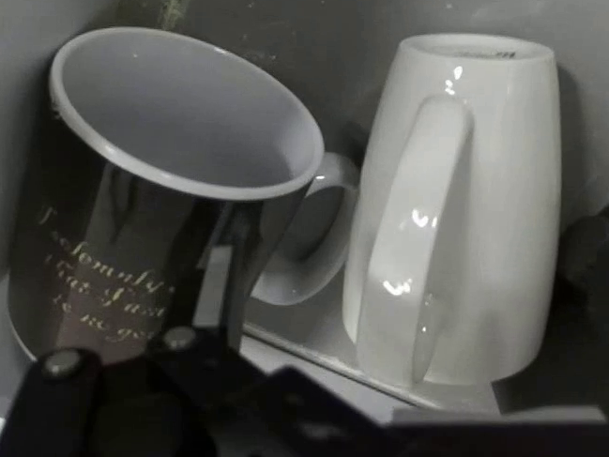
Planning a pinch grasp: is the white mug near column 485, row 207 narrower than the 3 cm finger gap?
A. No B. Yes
A. No
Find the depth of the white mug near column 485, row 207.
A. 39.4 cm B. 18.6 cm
B. 18.6 cm
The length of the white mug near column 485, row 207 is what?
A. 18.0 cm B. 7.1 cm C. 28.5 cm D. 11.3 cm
D. 11.3 cm
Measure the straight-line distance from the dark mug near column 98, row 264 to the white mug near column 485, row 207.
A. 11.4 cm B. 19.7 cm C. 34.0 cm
A. 11.4 cm
